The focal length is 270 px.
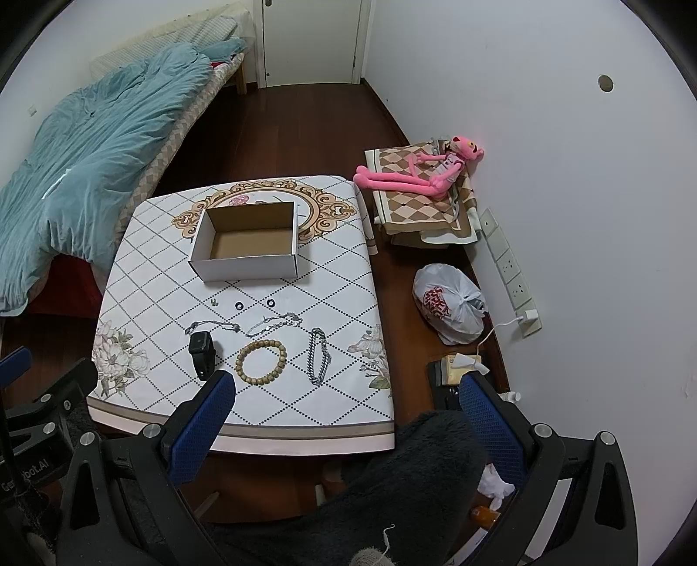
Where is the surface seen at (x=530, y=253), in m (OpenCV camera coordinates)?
(0.527, -0.123, 0.633)

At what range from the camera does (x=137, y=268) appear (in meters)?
0.437

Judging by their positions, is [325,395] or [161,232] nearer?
[325,395]

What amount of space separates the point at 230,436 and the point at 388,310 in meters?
0.704

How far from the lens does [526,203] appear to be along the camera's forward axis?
0.607 m

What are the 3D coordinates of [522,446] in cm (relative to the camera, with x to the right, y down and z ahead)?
(5.2, 4.5, 5.8)

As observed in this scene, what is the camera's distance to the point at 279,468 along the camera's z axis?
66.1cm

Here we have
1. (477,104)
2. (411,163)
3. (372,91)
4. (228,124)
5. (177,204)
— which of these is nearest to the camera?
(177,204)

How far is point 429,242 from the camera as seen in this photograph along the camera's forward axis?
0.854m

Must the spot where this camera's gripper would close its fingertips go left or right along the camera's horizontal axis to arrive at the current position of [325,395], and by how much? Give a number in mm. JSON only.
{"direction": "left", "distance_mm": 32}

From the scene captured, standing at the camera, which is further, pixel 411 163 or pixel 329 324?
pixel 411 163

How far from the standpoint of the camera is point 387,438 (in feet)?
1.157

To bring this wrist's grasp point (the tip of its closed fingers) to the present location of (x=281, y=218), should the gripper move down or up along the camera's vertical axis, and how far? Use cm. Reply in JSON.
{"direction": "up", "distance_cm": 18.2}

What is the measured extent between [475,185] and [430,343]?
596mm

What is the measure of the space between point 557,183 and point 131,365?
100.9cm

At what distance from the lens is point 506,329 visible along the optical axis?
769 millimetres

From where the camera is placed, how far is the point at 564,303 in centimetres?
52.0

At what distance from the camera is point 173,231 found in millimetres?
485

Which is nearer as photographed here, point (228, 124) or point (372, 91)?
point (228, 124)

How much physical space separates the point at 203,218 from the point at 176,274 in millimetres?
122

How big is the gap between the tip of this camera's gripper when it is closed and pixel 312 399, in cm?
27.3

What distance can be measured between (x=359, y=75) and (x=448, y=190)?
1863 millimetres

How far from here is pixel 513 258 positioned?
27.79 inches

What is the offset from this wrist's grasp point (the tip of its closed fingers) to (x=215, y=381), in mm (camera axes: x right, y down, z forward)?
(-53, -2, -35)

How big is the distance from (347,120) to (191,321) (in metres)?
1.692

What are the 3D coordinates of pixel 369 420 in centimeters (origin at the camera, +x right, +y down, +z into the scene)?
(3.3, 18.3, 36.4)

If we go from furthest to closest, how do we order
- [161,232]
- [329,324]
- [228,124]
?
[228,124] > [161,232] > [329,324]
